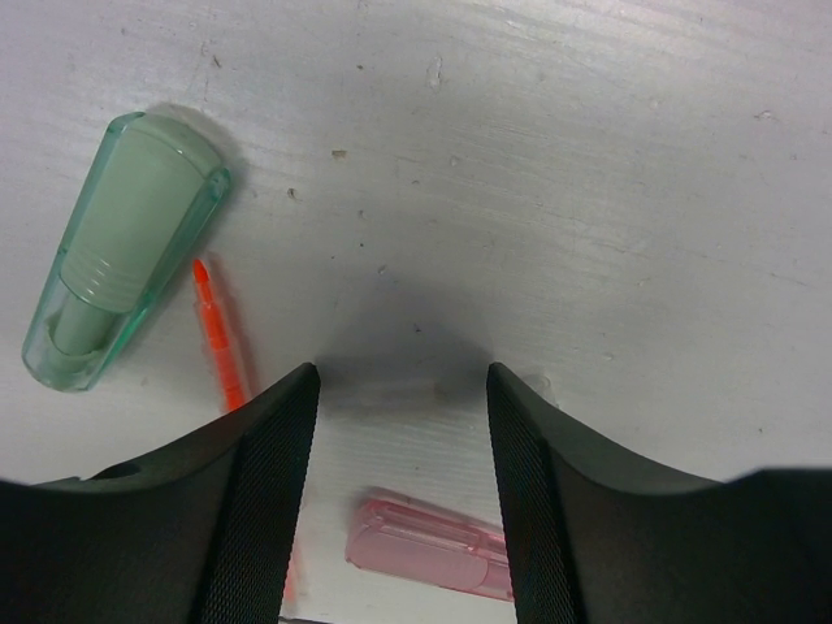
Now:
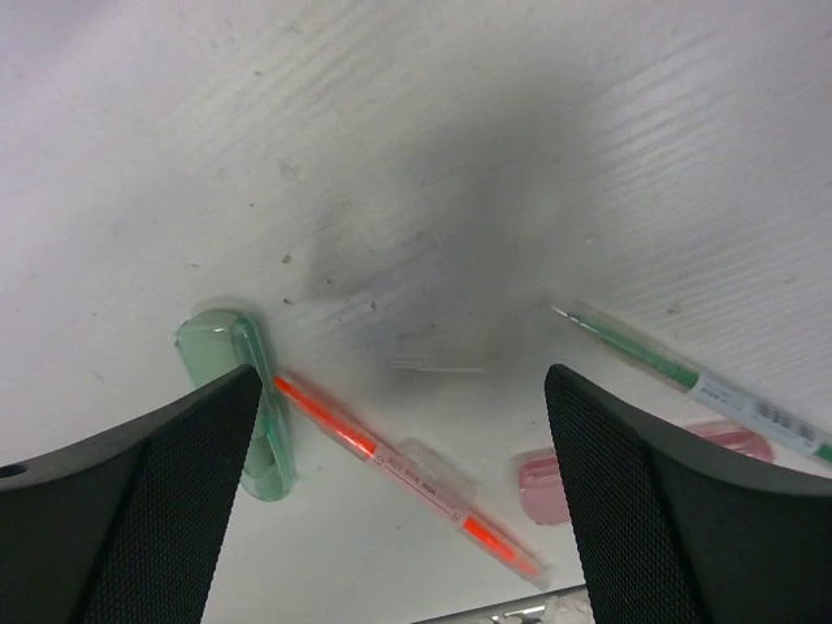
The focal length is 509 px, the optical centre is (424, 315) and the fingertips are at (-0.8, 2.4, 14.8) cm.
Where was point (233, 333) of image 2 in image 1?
[209, 181]
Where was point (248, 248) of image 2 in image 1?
[307, 105]
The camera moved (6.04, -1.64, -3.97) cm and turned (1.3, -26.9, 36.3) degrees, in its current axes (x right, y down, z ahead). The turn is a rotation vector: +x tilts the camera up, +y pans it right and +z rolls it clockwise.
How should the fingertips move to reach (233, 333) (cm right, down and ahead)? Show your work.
Same point in image 1: (209, 181)
Lens distortion: small
Without the rotation = (209, 181) rotated by (-1.3, 26.9, -36.3) degrees = (416, 273)
Shift in x = 416 − 233 = 183 px
Pixels from centre = 416 − 424 = -8 px
Depth = (focal length × move right − pixels from centre × move ahead) / shift = (509 × 6.04 − (-8) × (-3.97)) / 183 = (3074.36 − 31.76) / 183 = 3042.6 / 183 = 16.6 cm
Right of the camera = (x − centre x) × depth / focal length = (233 − 424) × 16.6 / 509 = -6.2 cm
Down from the camera = (y − centre y) × depth / focal length = (333 − 315) × 16.6 / 509 = 0.6 cm
From the fingertips = (right, down, depth) − fingertips = (-6.2, 0.6, 16.6) − (-0.8, 2.4, 14.8) = (-5.4, -1.8, 1.8) cm
If I closed now, would that point be between the fingertips? no
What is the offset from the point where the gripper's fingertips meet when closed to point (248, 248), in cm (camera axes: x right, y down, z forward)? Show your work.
Same point in image 1: (307, 105)
Lens distortion: small
Without the rotation = (307, 105) rotated by (-1.3, 26.9, -36.3) degrees = (440, 160)
Shift in x = 440 − 248 = 192 px
Pixels from centre = 440 − 424 = 16 px
Depth = (focal length × move right − pixels from centre × move ahead) / shift = (509 × 6.04 − 16 × (-3.97)) / 192 = (3074.36 − (-63.52)) / 192 = 3137.88 / 192 = 16.3 cm
Right of the camera = (x − centre x) × depth / focal length = (248 − 424) × 16.3 / 509 = -5.6 cm
Down from the camera = (y − centre y) × depth / focal length = (248 − 315) × 16.3 / 509 = -2.1 cm
From the fingertips = (right, down, depth) − fingertips = (-5.6, -2.1, 16.3) − (-0.8, 2.4, 14.8) = (-4.8, -4.5, 1.5) cm
If I closed now, would that point be between the fingertips? no
